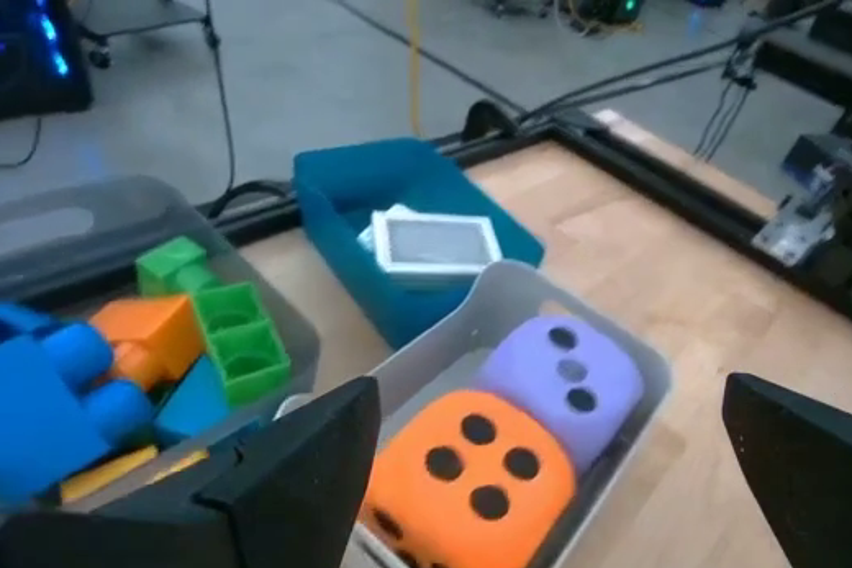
To be level with the purple die at column 557, row 369, the gripper must still advance 16.3 centimeters.
Measured from the camera, the blue bin at column 354, row 179 is 46.0 centimeters away.
From the fingertips, the distance to the green brick at column 176, row 272 comes to 27.6 centimeters.
Lining the jaws up with the dice at column 471, row 490 requires a translation of 2.3 centimeters left and 9.9 centimeters down.
The horizontal offset in the image from the tool tip to the blue bin at column 354, row 179 is 13.7 centimeters left.
The remaining forward travel before the fingers are even with the dice at column 471, row 490 is 8.9 centimeters.
To line the gripper up with the purple die at column 557, row 369, it needs to move 2.1 centimeters right.
